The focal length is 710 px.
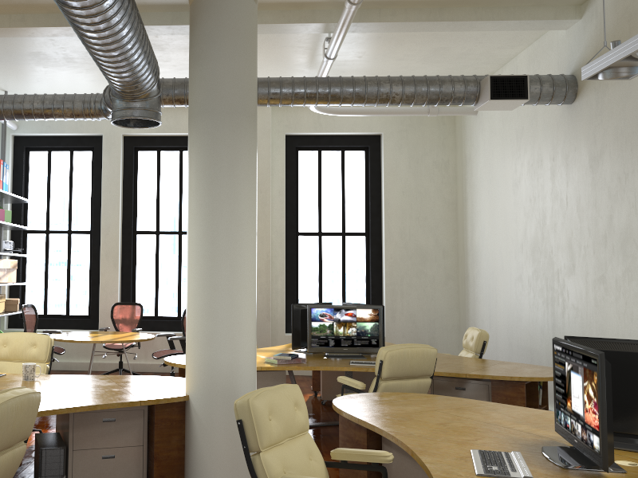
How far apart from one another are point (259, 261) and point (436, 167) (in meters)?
3.27

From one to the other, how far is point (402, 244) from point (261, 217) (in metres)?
2.32

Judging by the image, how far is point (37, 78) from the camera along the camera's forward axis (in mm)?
9692

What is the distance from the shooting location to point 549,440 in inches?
163

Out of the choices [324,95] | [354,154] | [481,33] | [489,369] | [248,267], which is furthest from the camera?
[354,154]

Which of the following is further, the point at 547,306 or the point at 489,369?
the point at 547,306

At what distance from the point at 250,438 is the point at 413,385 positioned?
3.22 m

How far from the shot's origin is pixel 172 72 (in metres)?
9.67

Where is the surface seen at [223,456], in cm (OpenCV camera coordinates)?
(-66, 151, 492)

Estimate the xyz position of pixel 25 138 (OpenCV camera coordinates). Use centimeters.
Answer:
(-499, -173, 1145)

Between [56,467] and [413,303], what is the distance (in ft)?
26.1

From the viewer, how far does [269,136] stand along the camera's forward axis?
11508 millimetres

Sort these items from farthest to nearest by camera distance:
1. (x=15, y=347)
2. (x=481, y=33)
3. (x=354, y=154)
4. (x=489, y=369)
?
1. (x=354, y=154)
2. (x=481, y=33)
3. (x=489, y=369)
4. (x=15, y=347)

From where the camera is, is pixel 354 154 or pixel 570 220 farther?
pixel 354 154

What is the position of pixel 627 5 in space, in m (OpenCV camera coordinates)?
(2.77, -2.14, 7.05)

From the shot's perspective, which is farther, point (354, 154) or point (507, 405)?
point (354, 154)

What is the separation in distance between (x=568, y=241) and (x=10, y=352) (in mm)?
5940

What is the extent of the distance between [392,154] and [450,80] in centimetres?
411

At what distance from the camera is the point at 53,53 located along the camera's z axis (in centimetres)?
862

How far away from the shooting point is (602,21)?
7.49m

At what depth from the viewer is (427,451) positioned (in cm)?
373

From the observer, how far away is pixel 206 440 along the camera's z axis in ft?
16.2

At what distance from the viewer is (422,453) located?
368 centimetres
